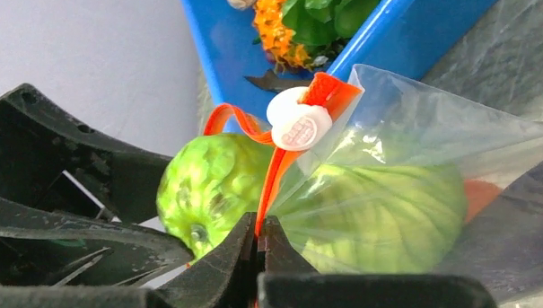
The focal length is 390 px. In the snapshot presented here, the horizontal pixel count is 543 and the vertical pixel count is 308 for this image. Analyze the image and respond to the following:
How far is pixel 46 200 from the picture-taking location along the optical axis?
21.2 centimetres

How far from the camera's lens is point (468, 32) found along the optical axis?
34.3 centimetres

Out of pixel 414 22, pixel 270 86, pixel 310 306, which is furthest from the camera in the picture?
pixel 270 86

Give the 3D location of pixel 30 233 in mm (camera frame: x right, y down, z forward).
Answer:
(-102, 33, 163)

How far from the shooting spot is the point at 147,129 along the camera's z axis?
2.503 feet

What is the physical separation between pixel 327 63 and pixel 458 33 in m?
0.144

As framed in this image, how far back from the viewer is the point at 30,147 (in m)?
0.215

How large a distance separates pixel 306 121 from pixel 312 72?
1.274 ft

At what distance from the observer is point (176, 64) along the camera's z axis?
82.3 cm

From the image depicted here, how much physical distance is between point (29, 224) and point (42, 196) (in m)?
0.053

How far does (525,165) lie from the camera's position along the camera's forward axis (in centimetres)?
23.0

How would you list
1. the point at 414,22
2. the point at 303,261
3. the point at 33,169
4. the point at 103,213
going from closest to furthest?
the point at 303,261, the point at 33,169, the point at 103,213, the point at 414,22

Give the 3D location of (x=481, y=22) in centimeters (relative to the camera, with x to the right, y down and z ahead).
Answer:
(17.9, -11.1, 33.4)

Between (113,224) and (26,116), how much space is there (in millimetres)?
86

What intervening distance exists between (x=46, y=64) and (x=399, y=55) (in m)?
0.615

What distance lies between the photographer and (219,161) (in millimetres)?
163

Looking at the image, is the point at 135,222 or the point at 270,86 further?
the point at 270,86

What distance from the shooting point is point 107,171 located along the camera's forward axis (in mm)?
219

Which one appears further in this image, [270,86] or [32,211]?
[270,86]

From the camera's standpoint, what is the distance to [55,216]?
0.170m

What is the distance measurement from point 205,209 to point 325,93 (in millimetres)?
79

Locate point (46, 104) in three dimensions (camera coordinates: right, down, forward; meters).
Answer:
(-0.126, -0.027, 0.219)

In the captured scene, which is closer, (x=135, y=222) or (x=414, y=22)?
(x=135, y=222)
